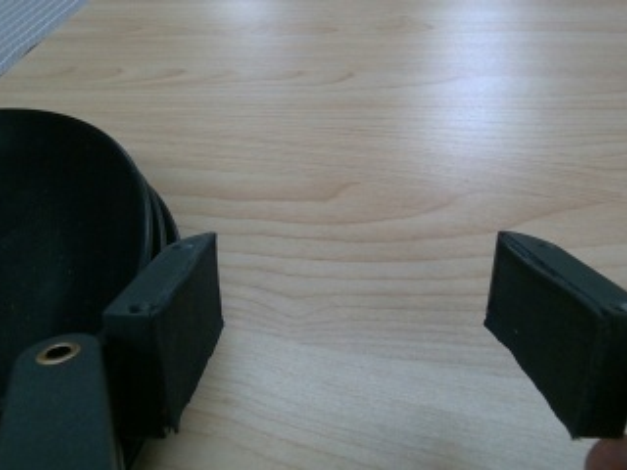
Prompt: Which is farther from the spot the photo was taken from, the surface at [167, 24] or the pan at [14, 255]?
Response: The surface at [167, 24].

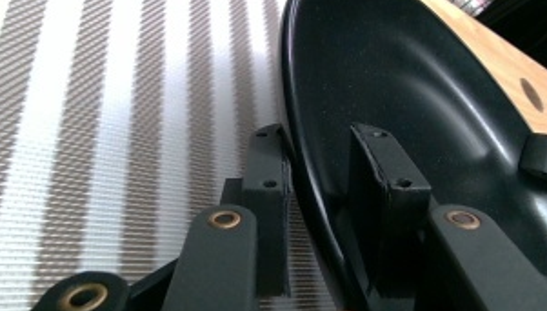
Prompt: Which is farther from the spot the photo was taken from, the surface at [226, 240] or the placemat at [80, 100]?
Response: The placemat at [80, 100].

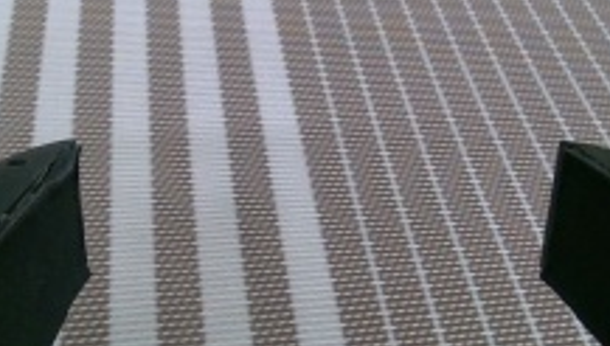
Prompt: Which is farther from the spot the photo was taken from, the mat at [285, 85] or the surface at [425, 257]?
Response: The mat at [285, 85].

